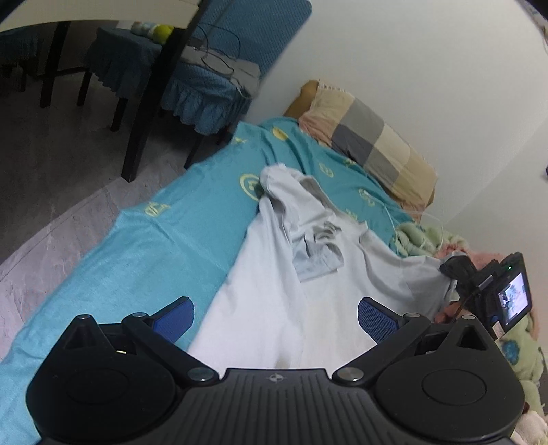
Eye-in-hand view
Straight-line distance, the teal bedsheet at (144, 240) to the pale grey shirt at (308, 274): 9.3in.
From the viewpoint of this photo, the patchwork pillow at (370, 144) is 37.6in away.
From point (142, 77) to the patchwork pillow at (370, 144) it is 38.1in.
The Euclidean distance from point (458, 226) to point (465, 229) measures 2.9in.
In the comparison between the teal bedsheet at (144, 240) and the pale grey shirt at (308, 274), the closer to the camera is the teal bedsheet.
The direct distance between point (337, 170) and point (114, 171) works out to 32.8in.
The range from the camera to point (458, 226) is 48.2in.
